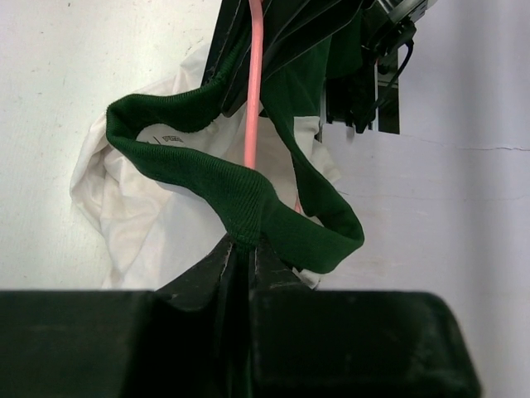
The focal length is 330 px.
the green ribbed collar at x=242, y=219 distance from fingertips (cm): 2.9
